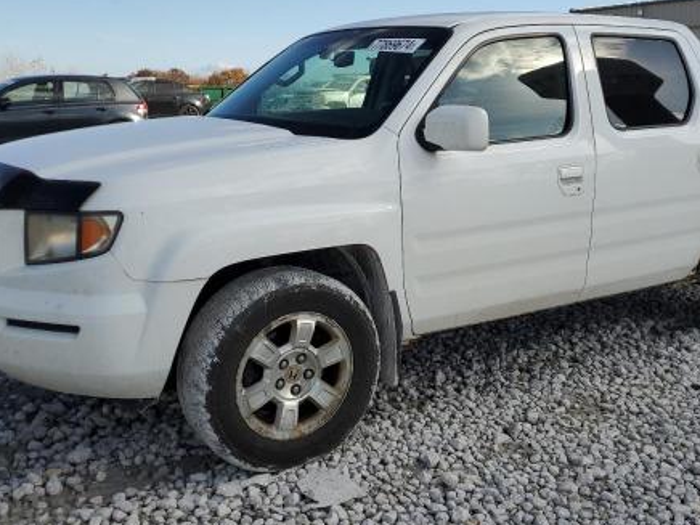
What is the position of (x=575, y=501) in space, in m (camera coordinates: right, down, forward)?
(0.85, 0.90, 3.10)

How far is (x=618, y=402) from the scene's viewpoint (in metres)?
4.02

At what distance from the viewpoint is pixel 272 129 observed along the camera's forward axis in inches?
145

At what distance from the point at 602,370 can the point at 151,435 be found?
2.35 m

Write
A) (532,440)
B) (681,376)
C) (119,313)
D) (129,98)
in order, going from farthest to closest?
(129,98) → (681,376) → (532,440) → (119,313)

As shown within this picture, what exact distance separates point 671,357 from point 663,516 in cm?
181

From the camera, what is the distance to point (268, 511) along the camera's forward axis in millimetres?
3078

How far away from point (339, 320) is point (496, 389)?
4.10 ft

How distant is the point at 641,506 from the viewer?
10.0 ft

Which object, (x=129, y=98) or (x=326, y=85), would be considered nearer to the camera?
(x=326, y=85)

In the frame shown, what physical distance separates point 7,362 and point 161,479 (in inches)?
28.7

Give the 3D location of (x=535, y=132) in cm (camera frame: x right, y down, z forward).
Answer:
(85, -60, 379)

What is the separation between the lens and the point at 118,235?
116 inches

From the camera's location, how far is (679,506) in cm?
303

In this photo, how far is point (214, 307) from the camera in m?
3.11

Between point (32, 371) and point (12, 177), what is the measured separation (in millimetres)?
714

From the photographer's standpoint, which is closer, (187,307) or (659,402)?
(187,307)

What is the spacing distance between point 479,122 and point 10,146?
2.02 meters

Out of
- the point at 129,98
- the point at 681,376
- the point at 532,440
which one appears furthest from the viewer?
the point at 129,98

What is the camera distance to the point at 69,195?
2.99 meters

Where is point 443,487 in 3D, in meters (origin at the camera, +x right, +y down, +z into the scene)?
(0.37, 0.88, 3.24)

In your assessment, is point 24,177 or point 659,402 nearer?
point 24,177

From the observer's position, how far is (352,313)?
3.31 meters
